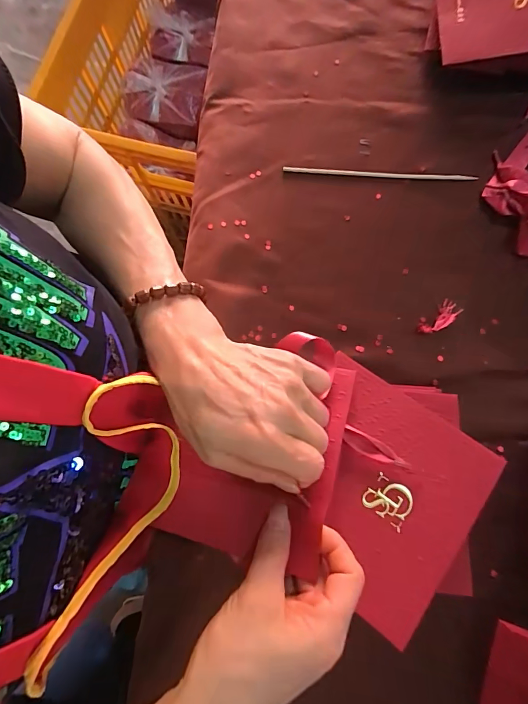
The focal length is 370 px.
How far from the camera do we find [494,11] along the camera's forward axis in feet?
1.268

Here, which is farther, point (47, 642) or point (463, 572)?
point (463, 572)

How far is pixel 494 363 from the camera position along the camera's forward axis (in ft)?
1.142

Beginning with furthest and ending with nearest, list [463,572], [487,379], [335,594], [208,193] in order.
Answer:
1. [208,193]
2. [487,379]
3. [463,572]
4. [335,594]

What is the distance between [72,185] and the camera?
25.0cm

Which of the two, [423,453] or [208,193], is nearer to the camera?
[423,453]

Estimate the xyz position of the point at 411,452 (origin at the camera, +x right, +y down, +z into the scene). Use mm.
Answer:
(106, 72, 265)

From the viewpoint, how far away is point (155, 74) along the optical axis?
73.6cm

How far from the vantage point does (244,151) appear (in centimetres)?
39.9

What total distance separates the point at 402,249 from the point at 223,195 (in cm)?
19.2

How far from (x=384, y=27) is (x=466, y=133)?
160mm

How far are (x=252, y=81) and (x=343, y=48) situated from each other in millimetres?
112

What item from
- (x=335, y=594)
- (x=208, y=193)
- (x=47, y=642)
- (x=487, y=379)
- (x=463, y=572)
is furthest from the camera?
(x=208, y=193)

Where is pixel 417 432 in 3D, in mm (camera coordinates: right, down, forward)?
(112, 59, 269)

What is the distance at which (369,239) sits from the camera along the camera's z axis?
381 mm

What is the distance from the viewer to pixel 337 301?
1.218ft

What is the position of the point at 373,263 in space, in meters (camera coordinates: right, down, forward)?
(0.112, -0.090, 0.377)

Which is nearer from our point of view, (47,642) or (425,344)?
(47,642)

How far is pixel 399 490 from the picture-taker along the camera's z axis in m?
0.258

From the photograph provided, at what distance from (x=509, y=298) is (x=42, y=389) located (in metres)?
0.403

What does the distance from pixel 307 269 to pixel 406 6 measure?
1.131 feet

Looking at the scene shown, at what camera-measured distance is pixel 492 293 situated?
1.201 ft

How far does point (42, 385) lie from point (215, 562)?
8.67 inches
